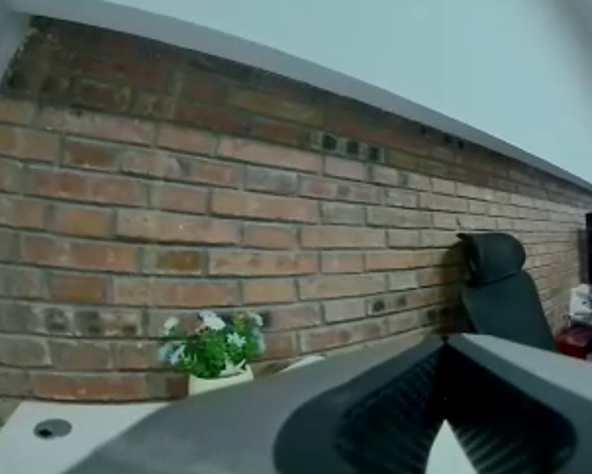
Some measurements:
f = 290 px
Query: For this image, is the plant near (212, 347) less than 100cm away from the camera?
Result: Yes.
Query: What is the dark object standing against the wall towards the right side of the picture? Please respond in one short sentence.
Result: It is a chair with a headrest.
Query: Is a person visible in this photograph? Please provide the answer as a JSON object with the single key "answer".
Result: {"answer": "no"}
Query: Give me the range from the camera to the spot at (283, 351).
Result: 68.0cm.
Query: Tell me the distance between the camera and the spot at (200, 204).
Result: 63.3cm.
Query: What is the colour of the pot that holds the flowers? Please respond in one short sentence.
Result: The pot is white or cream.
